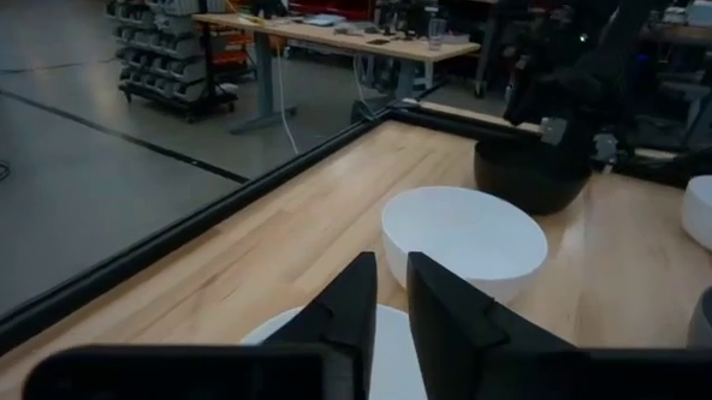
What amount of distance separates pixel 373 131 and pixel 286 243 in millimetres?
389

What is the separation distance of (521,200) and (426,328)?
0.463 metres

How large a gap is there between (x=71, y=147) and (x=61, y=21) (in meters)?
3.420

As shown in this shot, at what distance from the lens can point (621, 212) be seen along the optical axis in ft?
1.782

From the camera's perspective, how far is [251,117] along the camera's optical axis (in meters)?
3.420

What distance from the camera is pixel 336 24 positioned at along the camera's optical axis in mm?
2753

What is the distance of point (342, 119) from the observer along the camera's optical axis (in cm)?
339.7

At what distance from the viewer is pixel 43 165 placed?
2443 millimetres

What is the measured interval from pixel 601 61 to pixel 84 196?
2.466m

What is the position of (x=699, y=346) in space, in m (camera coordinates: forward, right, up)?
(0.290, 0.264, -0.113)

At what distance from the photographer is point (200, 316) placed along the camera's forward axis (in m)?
0.331

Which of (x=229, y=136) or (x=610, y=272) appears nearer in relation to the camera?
(x=610, y=272)

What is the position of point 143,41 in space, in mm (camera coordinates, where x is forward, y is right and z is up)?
(3142, -1700, 1271)

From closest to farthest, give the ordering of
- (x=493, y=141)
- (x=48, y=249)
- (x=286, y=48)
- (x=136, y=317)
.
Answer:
(x=136, y=317) < (x=493, y=141) < (x=48, y=249) < (x=286, y=48)

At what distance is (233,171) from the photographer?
252.4 cm

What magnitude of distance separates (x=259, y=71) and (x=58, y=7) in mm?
3939

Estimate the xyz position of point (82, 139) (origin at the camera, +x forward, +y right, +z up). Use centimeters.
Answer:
(279.6, -195.5, 42.9)

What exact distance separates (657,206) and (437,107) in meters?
0.479

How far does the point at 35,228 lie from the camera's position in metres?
1.889

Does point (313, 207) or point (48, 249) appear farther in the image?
point (48, 249)

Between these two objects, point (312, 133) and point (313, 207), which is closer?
point (313, 207)

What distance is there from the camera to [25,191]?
7.122ft

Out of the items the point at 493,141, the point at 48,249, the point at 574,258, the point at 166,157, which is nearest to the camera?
the point at 574,258
